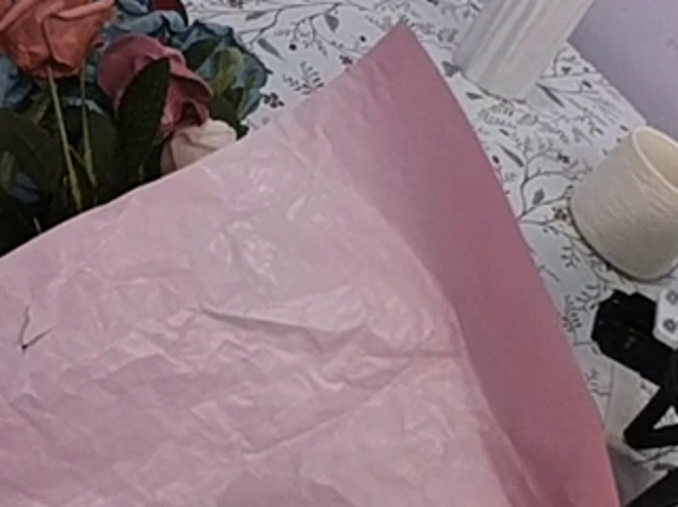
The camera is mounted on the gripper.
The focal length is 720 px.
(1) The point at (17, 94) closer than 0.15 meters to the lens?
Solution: No.
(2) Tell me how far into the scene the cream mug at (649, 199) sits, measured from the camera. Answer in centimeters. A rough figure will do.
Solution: 50 centimeters.
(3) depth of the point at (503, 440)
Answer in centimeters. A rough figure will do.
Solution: About 21 centimeters from the camera.
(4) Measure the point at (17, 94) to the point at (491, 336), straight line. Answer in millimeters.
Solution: Roughly 194 millimeters in a straight line.
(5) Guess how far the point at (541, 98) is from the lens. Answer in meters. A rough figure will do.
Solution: The point at (541, 98) sits about 0.69 meters away.
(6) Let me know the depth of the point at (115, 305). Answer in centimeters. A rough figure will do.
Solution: Around 18 centimeters.
